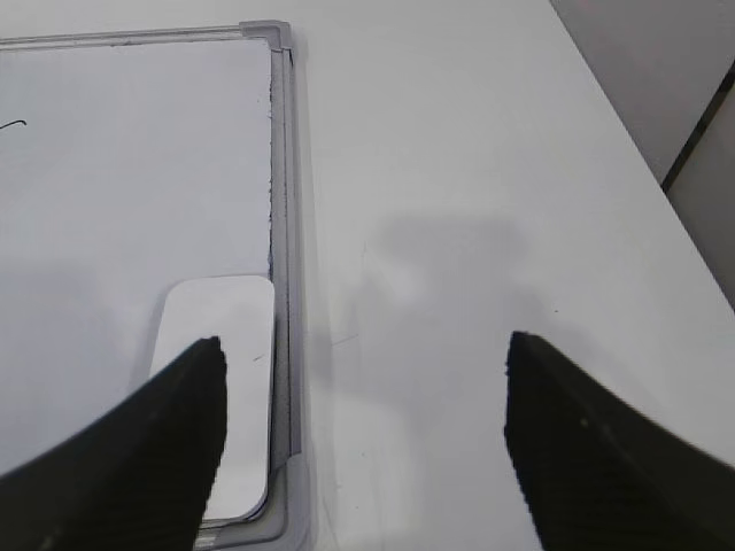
Q: What is the true 3D distance from the spot at pixel [523, 179] to the spot at pixel [657, 82]? Use centimeters.
A: 51
Q: which of the spot at pixel [523, 179] and the spot at pixel [647, 467] does the camera see from farther away
A: spot at pixel [523, 179]
Q: distance camera the spot at pixel [239, 154]
Use centimeters.
A: 43
Q: What's the 3D distance the spot at pixel [457, 239] to the spot at pixel [239, 154]? Use centimeters.
A: 18
Q: Do you think the spot at pixel [657, 82] or the spot at pixel [457, 239] is closer to the camera?
A: spot at pixel [457, 239]
